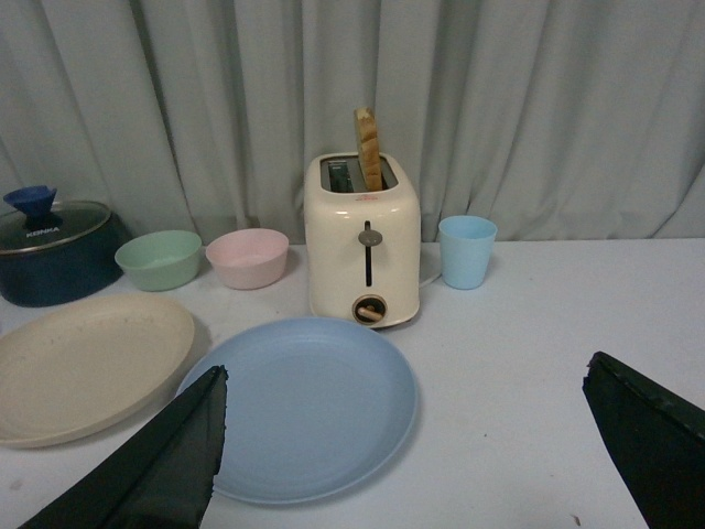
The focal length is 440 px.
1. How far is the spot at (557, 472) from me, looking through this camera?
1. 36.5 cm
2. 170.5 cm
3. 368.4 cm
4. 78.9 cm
1
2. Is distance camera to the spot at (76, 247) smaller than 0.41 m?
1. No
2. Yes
1
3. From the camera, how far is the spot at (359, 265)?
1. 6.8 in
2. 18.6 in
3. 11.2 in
2
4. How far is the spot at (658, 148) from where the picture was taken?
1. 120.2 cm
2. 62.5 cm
2
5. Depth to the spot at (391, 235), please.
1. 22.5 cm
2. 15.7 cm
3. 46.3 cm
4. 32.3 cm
3
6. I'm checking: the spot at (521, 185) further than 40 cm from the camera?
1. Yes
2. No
1
